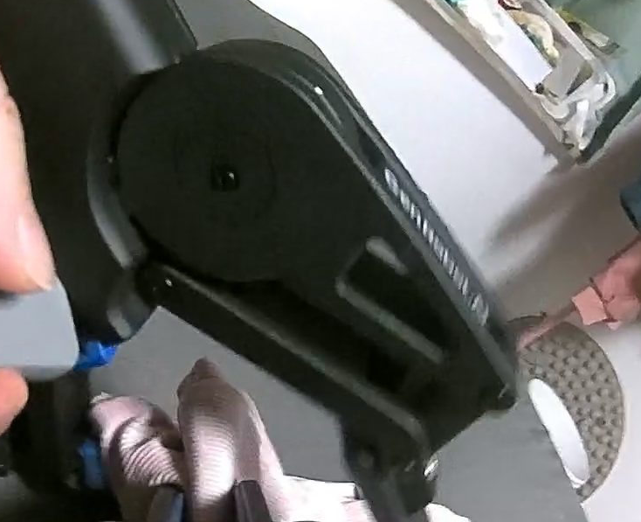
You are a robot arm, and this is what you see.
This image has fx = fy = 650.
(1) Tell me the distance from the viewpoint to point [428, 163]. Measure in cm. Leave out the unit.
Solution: 113
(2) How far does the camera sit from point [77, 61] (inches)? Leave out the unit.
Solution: 5
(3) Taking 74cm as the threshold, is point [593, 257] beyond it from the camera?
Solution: Yes.
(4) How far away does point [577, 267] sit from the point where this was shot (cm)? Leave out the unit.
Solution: 152
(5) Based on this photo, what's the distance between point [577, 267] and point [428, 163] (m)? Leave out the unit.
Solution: 0.61
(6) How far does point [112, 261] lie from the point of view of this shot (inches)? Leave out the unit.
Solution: 5
